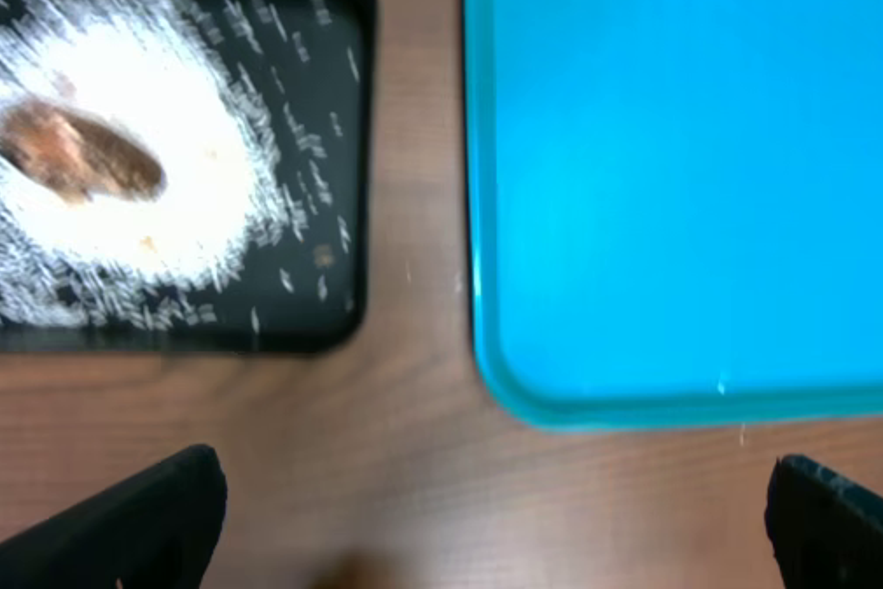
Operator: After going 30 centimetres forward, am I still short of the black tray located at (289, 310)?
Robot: No
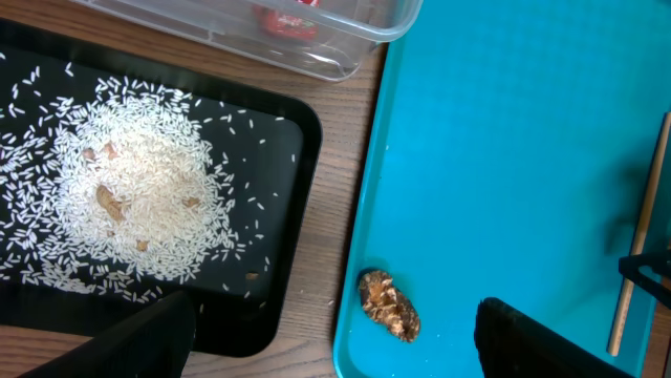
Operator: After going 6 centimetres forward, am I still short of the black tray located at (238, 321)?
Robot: Yes
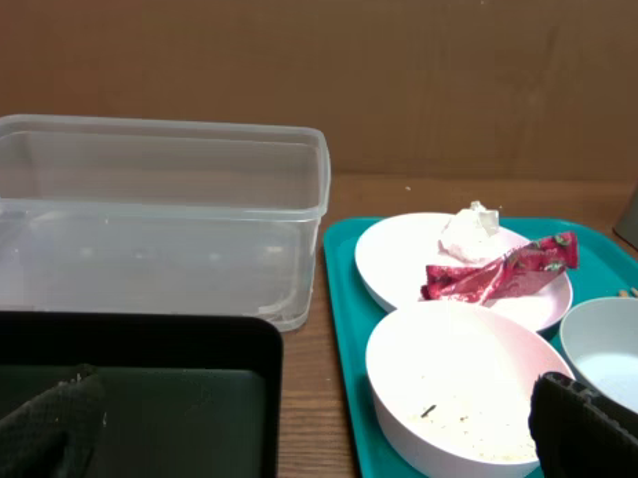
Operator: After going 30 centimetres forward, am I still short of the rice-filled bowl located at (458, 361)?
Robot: No
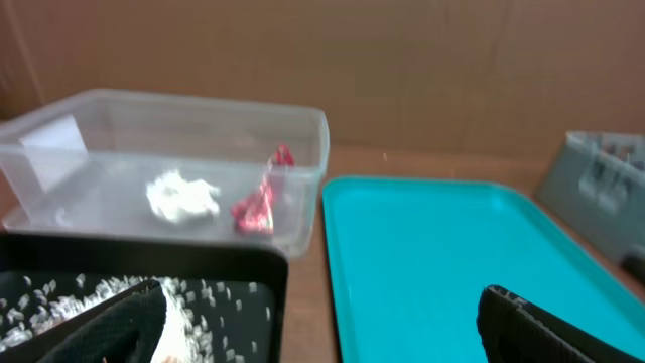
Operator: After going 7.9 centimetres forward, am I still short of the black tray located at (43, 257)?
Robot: Yes
